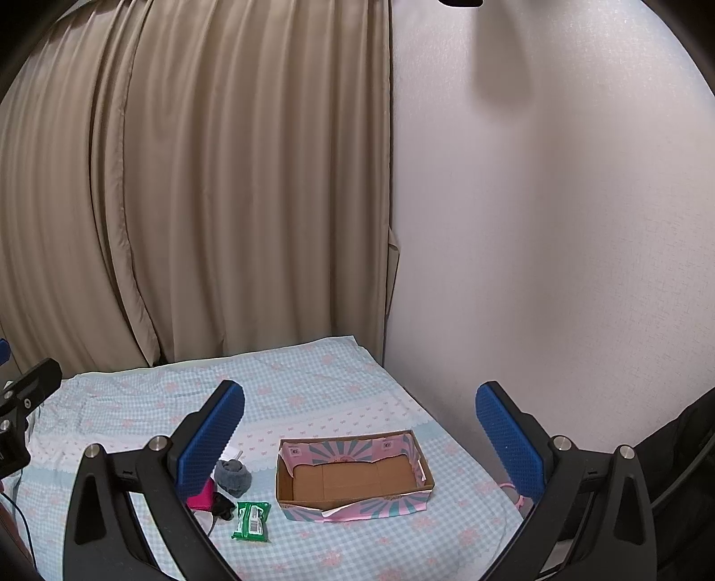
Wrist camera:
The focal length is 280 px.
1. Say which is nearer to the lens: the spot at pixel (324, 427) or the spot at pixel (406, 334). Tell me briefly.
the spot at pixel (324, 427)
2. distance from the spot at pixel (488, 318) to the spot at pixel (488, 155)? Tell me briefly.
Just about 0.43 m.
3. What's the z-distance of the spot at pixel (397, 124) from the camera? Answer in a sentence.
I'd estimate 0.87 m.
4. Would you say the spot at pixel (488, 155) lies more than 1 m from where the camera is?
No.
